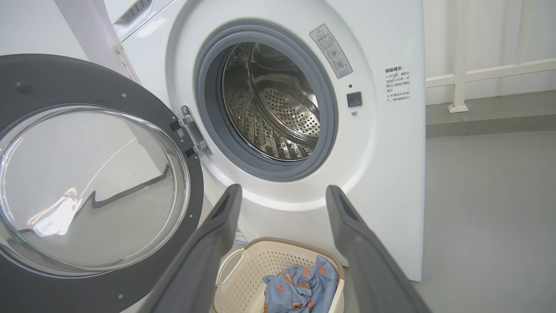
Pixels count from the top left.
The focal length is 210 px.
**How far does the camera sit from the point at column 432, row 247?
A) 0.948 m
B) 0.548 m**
B) 0.548 m

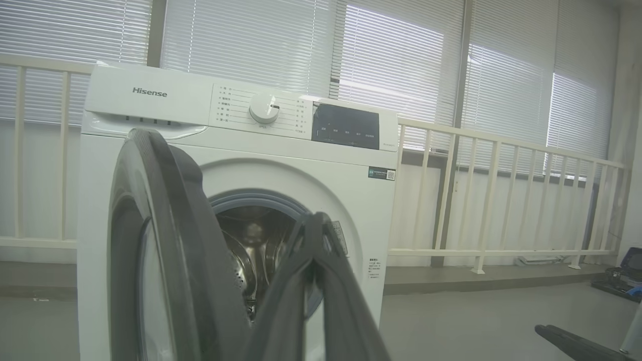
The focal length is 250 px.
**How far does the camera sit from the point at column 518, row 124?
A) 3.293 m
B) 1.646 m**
B) 1.646 m

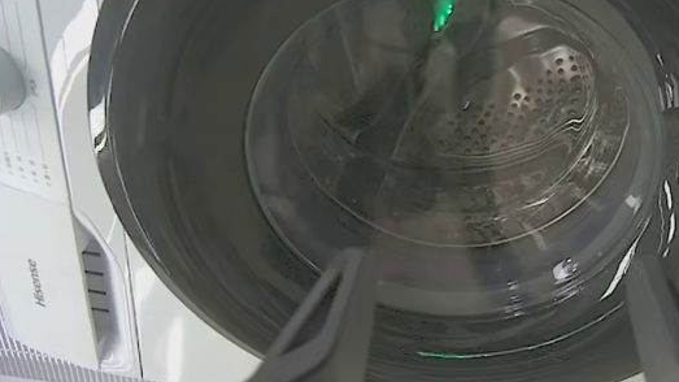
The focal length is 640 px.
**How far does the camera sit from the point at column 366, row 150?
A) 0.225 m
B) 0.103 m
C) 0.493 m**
C) 0.493 m

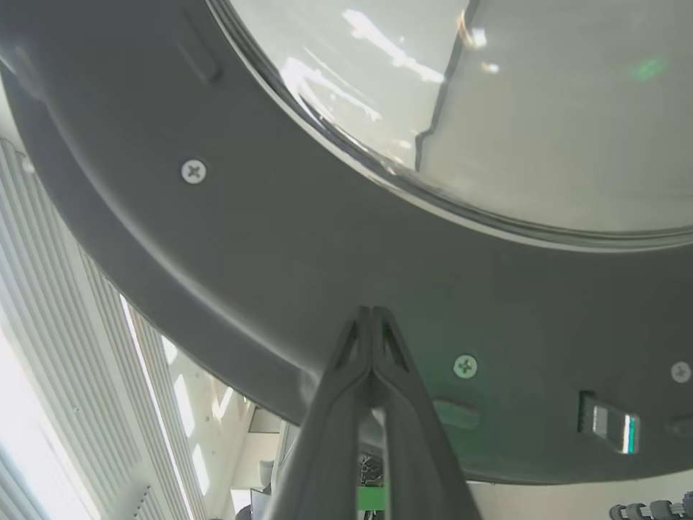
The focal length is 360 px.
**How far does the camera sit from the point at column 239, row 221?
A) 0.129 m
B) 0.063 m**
A) 0.129 m

